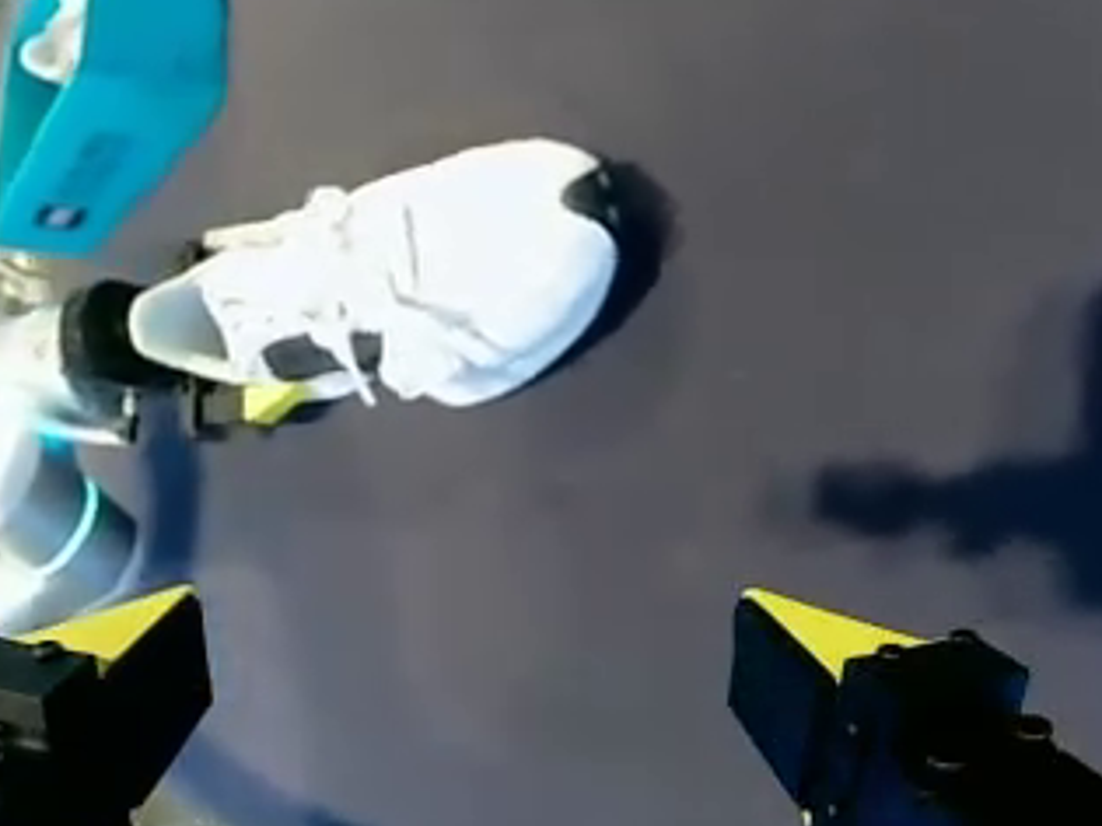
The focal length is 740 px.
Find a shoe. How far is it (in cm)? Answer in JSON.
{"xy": [442, 281], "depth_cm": 30.4}
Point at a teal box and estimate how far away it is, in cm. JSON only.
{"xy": [85, 141], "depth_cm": 58.6}
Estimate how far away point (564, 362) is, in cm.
33.9
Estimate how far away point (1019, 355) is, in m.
0.204
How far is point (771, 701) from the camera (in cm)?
9.8
